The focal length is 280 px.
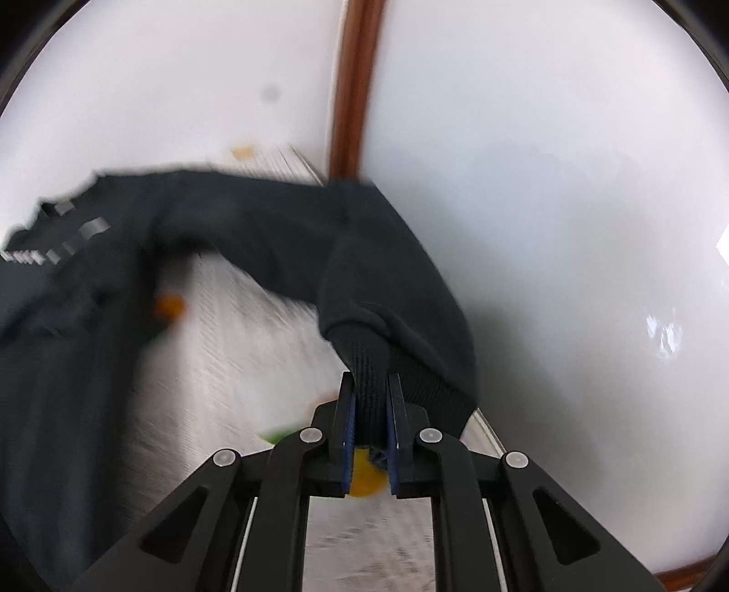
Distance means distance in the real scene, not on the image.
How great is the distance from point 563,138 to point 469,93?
0.405ft

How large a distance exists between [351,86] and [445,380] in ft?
1.566

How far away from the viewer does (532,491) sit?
1.96 inches

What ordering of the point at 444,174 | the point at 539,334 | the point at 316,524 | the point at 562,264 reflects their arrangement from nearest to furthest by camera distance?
the point at 316,524
the point at 562,264
the point at 539,334
the point at 444,174

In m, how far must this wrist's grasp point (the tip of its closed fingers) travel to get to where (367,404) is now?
0.025

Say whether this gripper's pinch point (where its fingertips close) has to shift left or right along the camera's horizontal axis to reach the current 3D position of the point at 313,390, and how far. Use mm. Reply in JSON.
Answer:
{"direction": "left", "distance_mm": 34}

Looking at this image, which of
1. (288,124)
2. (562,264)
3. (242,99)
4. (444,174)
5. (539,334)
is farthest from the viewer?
(288,124)

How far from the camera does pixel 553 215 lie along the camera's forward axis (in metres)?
0.199

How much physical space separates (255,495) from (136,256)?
207 mm

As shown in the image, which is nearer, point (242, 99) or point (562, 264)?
point (562, 264)

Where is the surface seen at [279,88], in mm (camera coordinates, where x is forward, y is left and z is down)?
(346, 150, -375)

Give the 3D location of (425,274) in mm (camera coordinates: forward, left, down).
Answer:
(187, -38, -24)

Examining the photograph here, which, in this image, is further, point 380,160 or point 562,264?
point 380,160

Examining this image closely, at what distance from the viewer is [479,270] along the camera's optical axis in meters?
0.294

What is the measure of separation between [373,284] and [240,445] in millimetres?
122

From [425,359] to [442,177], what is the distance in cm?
25.2

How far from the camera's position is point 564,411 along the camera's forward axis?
221 mm

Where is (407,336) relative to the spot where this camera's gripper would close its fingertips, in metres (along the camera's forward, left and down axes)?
(0.008, -0.018, -0.023)

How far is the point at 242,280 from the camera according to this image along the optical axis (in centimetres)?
20.7

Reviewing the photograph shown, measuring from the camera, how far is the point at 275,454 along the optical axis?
2.58 inches

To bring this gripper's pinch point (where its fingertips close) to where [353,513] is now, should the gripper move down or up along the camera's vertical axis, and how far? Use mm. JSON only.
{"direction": "down", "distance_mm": 68}

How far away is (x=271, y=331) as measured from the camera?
181 millimetres

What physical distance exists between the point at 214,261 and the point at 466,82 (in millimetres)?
319

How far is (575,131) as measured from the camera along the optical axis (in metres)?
0.149

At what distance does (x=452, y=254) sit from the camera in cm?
32.3

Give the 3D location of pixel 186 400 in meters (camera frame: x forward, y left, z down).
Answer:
(0.139, 0.112, 0.056)

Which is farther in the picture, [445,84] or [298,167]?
[298,167]
